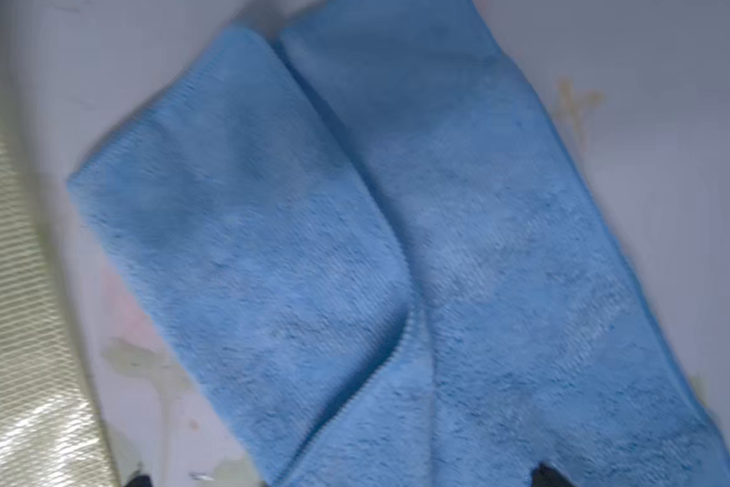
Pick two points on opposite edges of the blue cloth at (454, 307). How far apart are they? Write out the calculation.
Physical size ≈ 19.2 cm
Opposite edges: (231, 429), (605, 226)
Apparent size = √((605 − 231)² + (429 − 226)²) = 426 px
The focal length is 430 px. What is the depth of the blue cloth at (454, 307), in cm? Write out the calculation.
Depth = focal length × physical size / apparent size = 430 × 19.2 / 426 = 19.4 cm
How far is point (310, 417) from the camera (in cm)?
20.2
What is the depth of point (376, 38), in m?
0.190
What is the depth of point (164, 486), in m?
0.211
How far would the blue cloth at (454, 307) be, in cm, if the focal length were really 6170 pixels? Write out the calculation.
Depth = focal length × physical size / apparent size = 6170 × 19.2 / 426 = 278.1 cm
